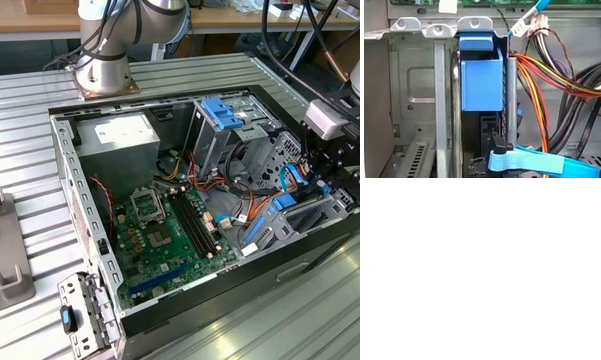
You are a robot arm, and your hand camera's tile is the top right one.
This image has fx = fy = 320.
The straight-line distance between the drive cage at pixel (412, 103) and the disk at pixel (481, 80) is 18.0 centimeters.
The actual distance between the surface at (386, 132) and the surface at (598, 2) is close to 23.2 centimeters.
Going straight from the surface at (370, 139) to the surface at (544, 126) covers 13.4 centimeters.
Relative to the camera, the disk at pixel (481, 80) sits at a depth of 16.6 centimeters.
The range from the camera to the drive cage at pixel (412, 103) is 33.0 centimeters.
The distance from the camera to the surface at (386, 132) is 29.1 centimeters.
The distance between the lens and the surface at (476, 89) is 16.7 centimeters.
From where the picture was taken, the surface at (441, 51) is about 16.4 centimeters away.
